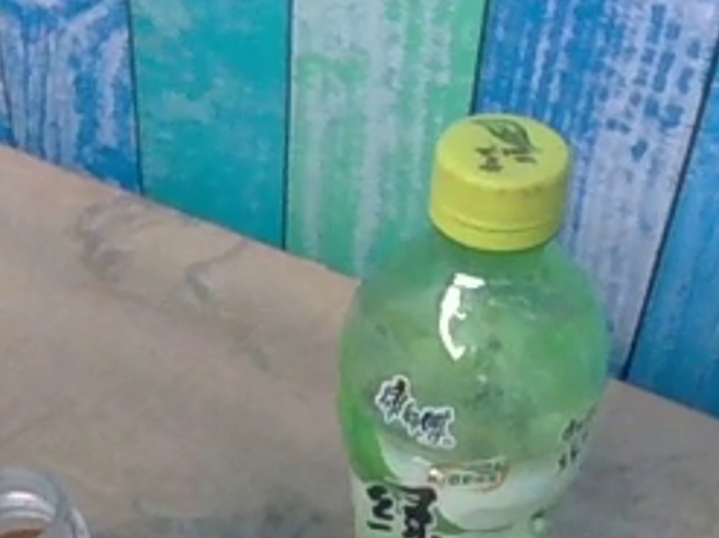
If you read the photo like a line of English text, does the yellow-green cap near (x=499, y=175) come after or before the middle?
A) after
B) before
A) after
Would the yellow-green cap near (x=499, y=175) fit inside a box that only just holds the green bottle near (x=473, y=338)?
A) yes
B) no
A) yes
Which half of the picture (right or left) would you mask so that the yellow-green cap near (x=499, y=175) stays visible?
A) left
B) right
A) left
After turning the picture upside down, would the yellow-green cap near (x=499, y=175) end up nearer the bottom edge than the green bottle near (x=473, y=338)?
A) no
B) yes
B) yes
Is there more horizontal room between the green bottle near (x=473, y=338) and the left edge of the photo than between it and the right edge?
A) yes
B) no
A) yes
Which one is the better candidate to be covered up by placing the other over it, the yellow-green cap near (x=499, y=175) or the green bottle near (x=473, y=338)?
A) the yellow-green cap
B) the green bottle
A) the yellow-green cap
